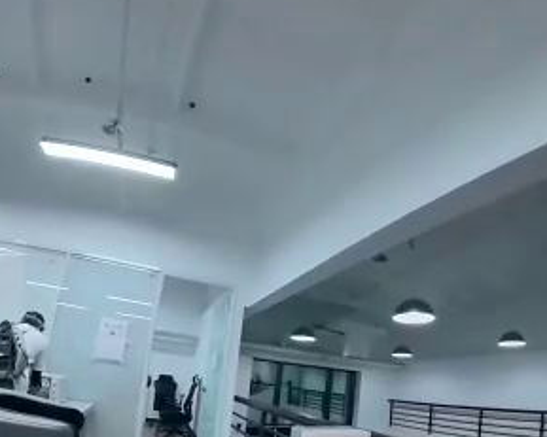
[request] how far away is the spot at pixel 52,131 from the camera in this shot
A. 1164 cm
B. 303 cm
C. 594 cm
[reply] B. 303 cm
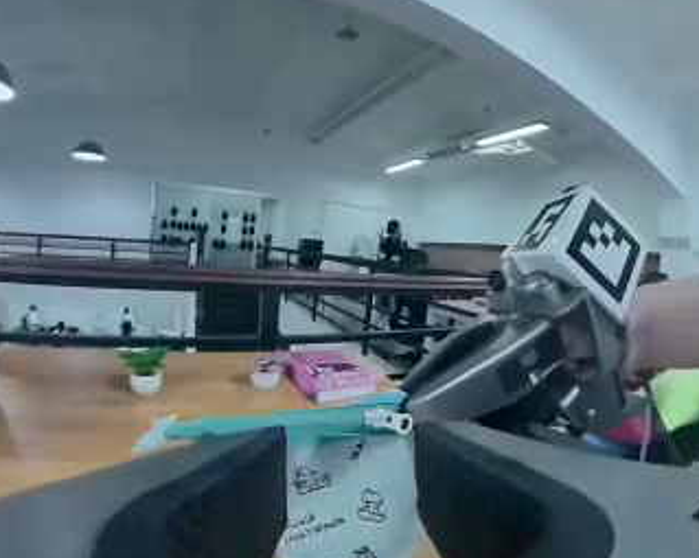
[request] how far away is the spot at pixel 570,163 from the camera in this shot
A. 749 cm
B. 1294 cm
C. 433 cm
D. 2236 cm
[reply] C. 433 cm
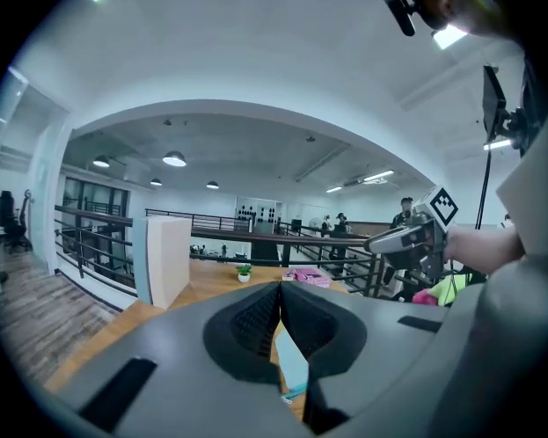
[request] how far away is the spot at pixel 181,212 from the camera in this shot
A. 550 cm
B. 125 cm
C. 262 cm
[reply] A. 550 cm
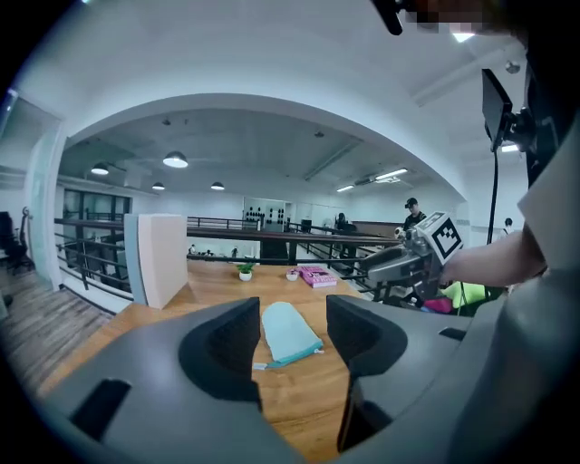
[request] how far away is the spot at pixel 387,126 from the camera in this shot
A. 119 cm
B. 174 cm
[reply] A. 119 cm
